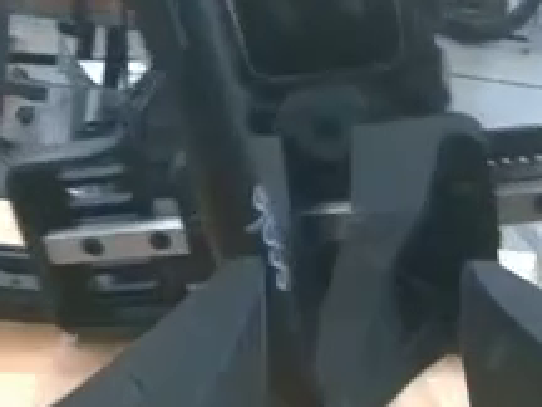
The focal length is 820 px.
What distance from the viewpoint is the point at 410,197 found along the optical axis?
7.42 inches

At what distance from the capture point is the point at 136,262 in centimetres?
23.0

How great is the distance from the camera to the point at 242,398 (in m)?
0.086

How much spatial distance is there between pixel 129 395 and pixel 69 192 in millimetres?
162

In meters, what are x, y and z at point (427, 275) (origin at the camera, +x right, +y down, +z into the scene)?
(0.038, 0.017, 0.200)

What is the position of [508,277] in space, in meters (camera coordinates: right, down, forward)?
(0.029, 0.009, 0.100)

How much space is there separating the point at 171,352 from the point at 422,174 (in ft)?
0.407

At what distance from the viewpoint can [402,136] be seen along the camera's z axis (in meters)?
0.201

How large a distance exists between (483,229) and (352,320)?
0.051 metres

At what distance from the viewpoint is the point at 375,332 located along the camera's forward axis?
17.0 cm

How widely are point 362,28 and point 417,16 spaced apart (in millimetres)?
15

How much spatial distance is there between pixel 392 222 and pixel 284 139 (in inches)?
1.90

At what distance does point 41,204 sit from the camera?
0.225 meters

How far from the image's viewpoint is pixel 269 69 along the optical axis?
22.2 centimetres

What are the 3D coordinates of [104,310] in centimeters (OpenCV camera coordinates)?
(-4.9, 3.1, 24.1)

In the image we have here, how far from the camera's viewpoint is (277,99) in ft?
0.733

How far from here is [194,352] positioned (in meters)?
0.079

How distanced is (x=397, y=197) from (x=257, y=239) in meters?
0.074
